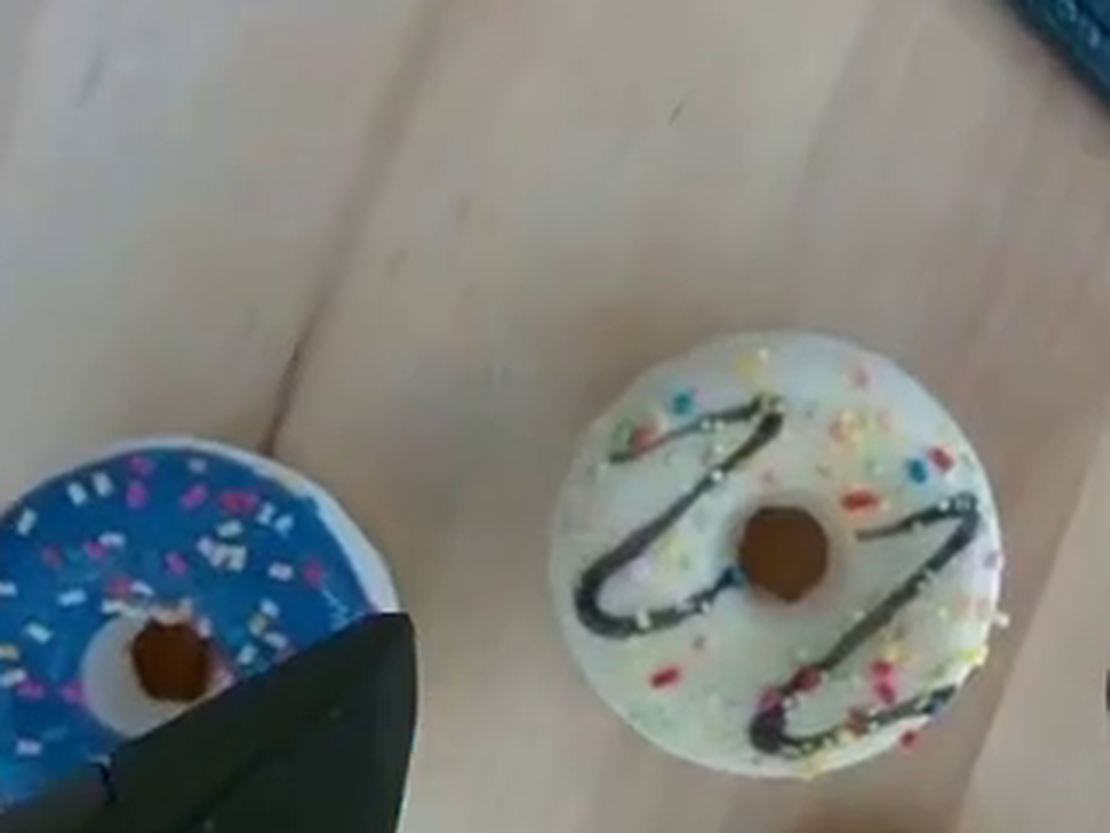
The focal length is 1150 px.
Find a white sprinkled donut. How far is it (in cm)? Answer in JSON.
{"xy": [779, 533], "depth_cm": 12.7}
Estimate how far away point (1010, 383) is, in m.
0.135
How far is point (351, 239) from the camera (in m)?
0.132
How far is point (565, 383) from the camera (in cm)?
13.4
